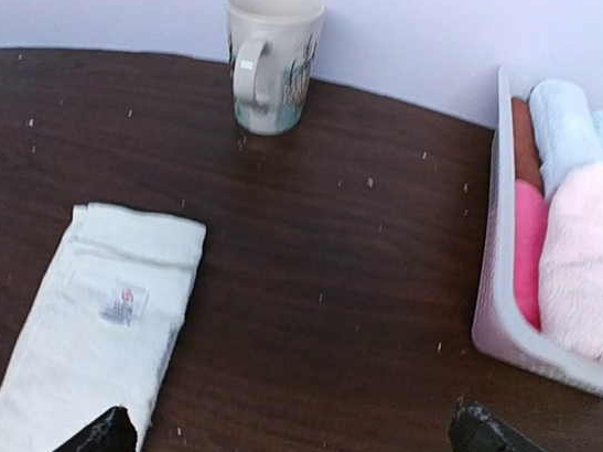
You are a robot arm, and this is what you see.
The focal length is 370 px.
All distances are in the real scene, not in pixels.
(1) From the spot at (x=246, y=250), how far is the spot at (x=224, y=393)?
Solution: 11.8 cm.
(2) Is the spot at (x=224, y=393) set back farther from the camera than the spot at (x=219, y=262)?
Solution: Nope.
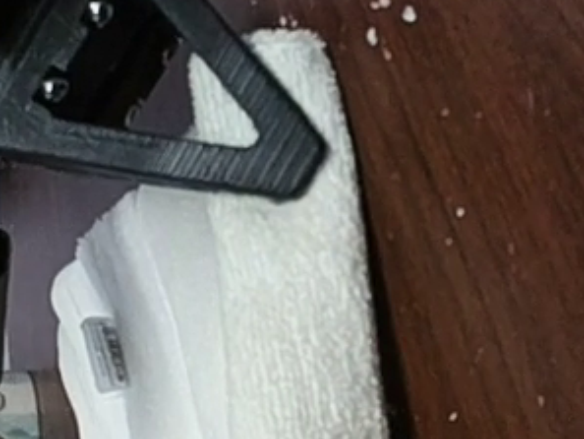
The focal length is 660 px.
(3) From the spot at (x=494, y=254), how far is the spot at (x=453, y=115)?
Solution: 3.0 cm.
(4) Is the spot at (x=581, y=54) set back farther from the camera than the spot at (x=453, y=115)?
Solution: Nope.
